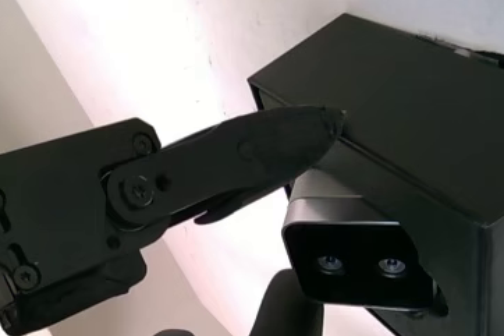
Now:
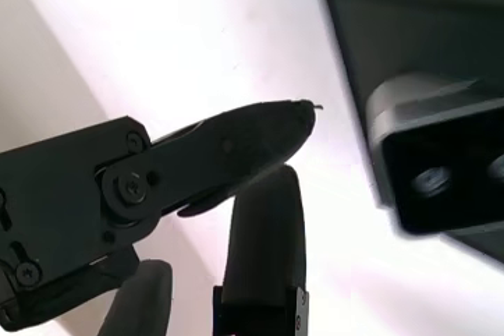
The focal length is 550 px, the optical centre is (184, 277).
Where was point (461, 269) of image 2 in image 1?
hidden
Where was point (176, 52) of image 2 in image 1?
[148, 68]
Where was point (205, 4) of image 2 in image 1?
[173, 36]
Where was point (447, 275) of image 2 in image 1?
hidden
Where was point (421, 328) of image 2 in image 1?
out of view
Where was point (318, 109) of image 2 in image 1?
hidden
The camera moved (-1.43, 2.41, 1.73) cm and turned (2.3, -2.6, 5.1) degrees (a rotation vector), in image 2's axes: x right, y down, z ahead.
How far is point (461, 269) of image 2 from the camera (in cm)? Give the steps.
Same point in image 1: hidden, so can't triangulate
Depth ~ 26.3 cm
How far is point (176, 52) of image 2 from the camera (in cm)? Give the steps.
Same point in image 1: (148, 68)
Lens distortion: small
With the camera's turn undone = (148, 68) rotated by (-2.3, 2.6, -5.1) degrees = (156, 96)
Parallax in y = 96 - 52 = 44 px
Pixels from centre = 96 - 277 = -181 px
Depth = (focal length * move down - pixels from centre * move ahead) / parallax = (550 * 2.41 - (-181) * 1.73) / 44 = (1325.5 - (-313.13)) / 44 = 1638.63 / 44 = 37.2 cm
